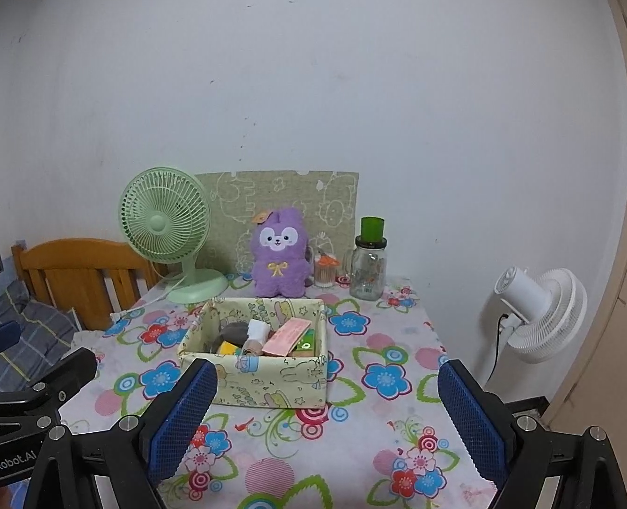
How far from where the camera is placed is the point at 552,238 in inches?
27.83

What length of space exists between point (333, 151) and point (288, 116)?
5.80 inches

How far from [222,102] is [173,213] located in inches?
13.38

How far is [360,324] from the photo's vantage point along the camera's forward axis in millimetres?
568

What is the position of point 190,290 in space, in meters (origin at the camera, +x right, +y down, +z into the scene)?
(-0.306, 0.085, 0.664)

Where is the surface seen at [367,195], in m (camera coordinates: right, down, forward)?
(0.136, -0.154, 0.722)

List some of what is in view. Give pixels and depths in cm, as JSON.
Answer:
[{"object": "white floor fan", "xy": [539, 312], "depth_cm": 57.4}]

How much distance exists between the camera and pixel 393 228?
0.746 metres

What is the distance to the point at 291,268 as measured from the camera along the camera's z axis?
2.169 feet

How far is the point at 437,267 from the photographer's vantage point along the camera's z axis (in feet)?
2.531

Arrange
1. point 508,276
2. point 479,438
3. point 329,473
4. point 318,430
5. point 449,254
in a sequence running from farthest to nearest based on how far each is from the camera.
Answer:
1. point 449,254
2. point 508,276
3. point 318,430
4. point 329,473
5. point 479,438

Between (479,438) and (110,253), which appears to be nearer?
(479,438)

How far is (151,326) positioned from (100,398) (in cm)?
22.0

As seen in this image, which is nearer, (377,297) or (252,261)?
(377,297)

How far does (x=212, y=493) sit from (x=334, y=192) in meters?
0.676

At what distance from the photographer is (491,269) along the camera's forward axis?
29.95 inches

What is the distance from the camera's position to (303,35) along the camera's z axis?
584mm

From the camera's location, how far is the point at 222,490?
0.762ft
